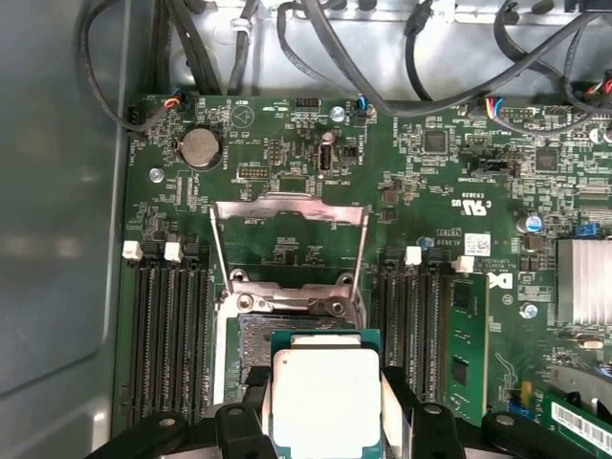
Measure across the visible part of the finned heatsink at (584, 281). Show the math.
Physical size ≈ 4.0 cm
Opposite edges: (584, 240), (584, 323)
Size in pixels = 323 - 240 = 83 px
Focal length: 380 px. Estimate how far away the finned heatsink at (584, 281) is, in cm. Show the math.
Distance from the camera = focal length · physical size / size in pixels = 380 · 4.0 / 83 = 18.3 cm
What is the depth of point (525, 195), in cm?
19.6
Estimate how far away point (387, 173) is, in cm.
19.8
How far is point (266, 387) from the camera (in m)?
0.13
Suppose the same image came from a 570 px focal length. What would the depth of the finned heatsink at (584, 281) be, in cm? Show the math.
Distance from the camera = focal length · physical size / size in pixels = 570 · 4.0 / 83 = 27.5 cm
